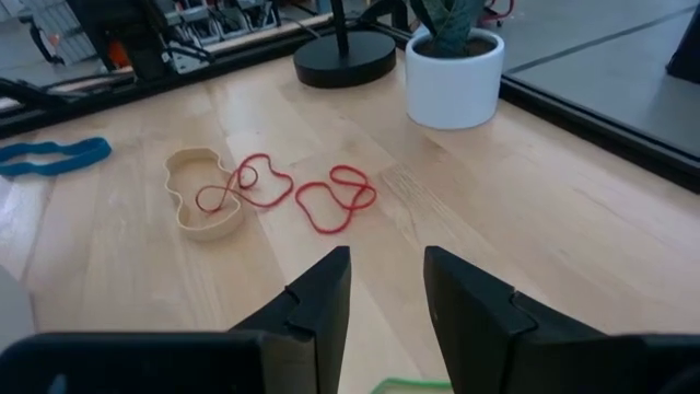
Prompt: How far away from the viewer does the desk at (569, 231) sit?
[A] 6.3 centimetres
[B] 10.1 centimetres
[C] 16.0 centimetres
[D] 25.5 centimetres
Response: D

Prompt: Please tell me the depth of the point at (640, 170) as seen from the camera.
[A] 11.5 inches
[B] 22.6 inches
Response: A

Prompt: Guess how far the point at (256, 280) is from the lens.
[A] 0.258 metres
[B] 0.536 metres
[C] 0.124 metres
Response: A

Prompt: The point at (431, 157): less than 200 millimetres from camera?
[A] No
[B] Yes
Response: A

